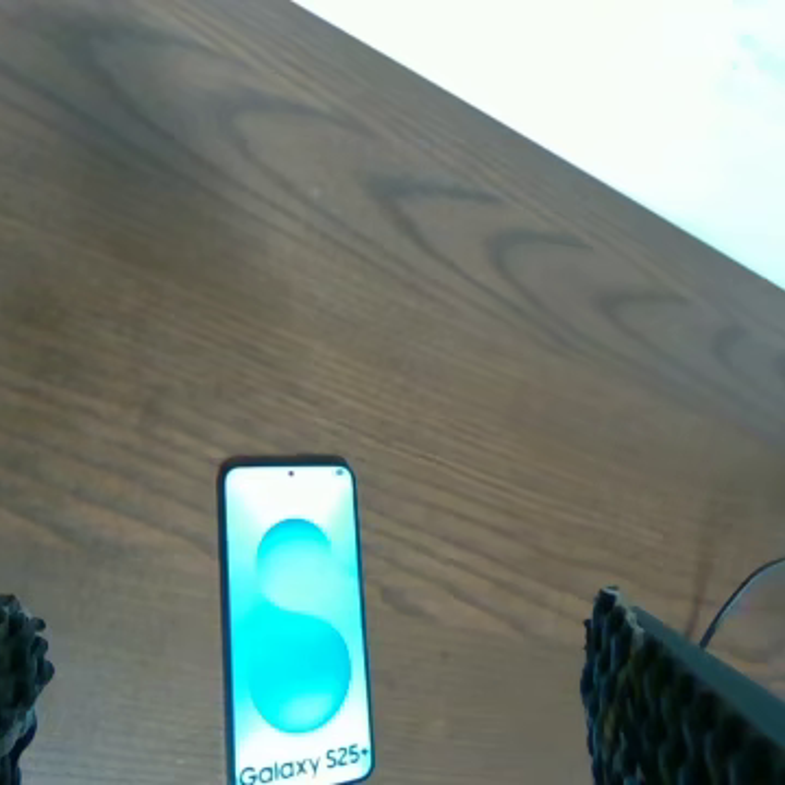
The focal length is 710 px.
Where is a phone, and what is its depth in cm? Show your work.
Pixel: (286, 498)
Edge pixels: (222, 622), (362, 617)
Size in the image = sqrt((362 - 222)**2 + (622 - 617)**2) = 140 px
Actual size ~ 7.2 cm
Depth = focal length * actual size / size in the image = 710 * 7.2 / 140 = 36.5 cm
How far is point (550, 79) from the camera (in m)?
0.473
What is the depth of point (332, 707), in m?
0.345
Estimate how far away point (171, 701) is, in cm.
31.9
